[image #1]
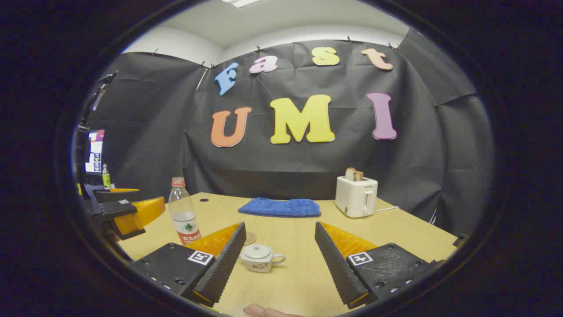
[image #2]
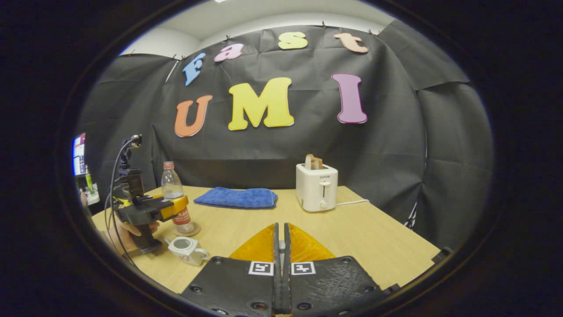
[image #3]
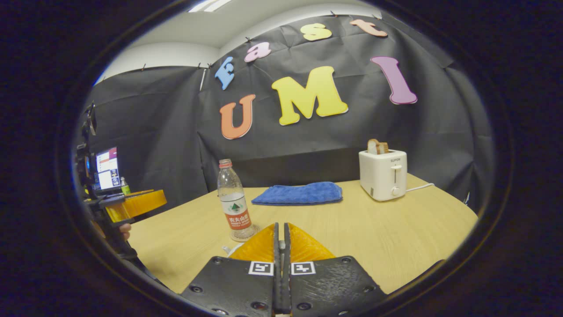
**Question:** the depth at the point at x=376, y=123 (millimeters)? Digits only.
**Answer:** 518

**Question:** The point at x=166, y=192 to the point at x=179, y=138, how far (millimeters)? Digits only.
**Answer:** 511

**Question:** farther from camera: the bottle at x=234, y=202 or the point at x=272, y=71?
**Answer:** point at x=272, y=71

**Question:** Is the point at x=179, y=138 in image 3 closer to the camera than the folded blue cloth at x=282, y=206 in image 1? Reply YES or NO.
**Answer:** NO.

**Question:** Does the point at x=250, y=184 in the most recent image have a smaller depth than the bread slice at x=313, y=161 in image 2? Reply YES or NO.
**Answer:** NO.

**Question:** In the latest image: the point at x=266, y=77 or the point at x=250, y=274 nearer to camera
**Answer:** point at x=250, y=274

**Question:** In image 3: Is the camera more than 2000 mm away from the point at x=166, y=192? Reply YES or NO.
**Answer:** NO.

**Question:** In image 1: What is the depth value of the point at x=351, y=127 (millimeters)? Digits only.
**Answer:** 677

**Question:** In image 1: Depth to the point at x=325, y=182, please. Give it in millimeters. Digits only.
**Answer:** 772

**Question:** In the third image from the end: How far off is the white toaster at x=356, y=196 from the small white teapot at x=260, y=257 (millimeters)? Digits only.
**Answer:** 431

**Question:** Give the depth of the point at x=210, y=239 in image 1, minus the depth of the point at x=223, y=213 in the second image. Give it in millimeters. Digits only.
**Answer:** -410

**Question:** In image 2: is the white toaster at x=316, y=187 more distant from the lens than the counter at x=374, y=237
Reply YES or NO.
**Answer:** YES.

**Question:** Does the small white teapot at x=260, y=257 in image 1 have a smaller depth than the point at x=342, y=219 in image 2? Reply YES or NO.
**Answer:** YES.

